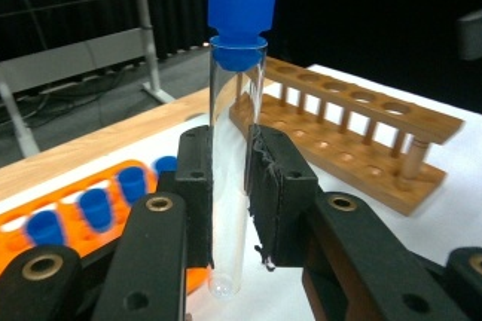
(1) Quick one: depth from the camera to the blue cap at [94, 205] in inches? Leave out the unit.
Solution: 6.4
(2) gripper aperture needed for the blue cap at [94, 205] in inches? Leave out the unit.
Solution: 0.5
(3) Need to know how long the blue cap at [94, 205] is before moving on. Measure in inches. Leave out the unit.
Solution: 0.8
